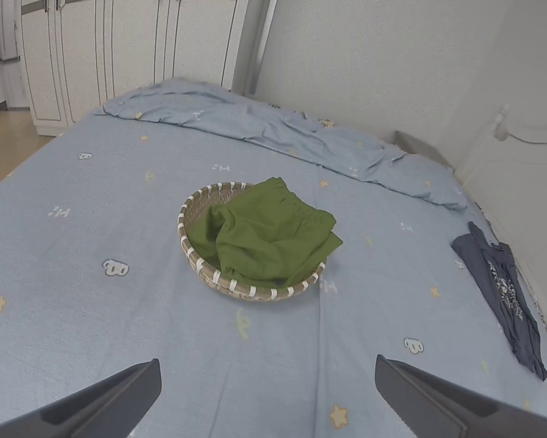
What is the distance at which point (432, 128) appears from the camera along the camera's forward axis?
5.559 ft

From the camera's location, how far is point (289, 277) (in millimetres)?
389

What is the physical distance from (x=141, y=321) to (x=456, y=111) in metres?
2.338

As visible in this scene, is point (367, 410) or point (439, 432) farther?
point (367, 410)

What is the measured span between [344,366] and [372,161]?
2.570 feet

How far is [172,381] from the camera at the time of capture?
26.8 cm

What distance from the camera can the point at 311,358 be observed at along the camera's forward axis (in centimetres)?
34.4

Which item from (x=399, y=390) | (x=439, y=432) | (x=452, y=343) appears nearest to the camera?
(x=439, y=432)

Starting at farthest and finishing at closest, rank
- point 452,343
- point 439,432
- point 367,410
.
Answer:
point 452,343 → point 367,410 → point 439,432

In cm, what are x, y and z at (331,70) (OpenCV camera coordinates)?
(41.1, -106.3, 153.8)

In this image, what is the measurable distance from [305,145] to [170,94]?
0.626 metres

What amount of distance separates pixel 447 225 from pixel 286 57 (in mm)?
1469

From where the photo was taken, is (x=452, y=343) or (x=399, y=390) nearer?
(x=399, y=390)

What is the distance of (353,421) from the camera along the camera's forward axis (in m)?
0.277

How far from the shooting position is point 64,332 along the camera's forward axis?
0.263 m

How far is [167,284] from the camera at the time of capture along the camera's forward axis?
0.378 m

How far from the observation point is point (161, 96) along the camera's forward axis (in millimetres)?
896

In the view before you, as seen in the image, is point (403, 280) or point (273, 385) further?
point (403, 280)

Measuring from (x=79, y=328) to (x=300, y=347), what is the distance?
0.360m

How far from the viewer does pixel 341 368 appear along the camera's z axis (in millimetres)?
342

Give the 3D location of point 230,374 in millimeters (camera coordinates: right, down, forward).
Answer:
(-63, 225, 298)

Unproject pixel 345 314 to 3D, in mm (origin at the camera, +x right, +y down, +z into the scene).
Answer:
(141, 181, 425)

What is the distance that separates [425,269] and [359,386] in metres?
0.416
